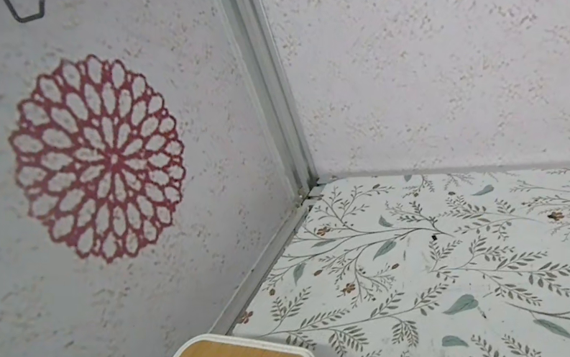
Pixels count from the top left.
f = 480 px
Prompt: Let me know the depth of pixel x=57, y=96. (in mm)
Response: 455 mm

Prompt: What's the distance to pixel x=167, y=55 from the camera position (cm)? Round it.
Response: 55 cm

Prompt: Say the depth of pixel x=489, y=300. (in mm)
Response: 390 mm

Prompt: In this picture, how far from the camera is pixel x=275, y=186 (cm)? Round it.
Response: 70 cm

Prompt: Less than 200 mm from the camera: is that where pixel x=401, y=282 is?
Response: no

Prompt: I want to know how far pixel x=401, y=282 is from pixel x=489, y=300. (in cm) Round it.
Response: 9 cm

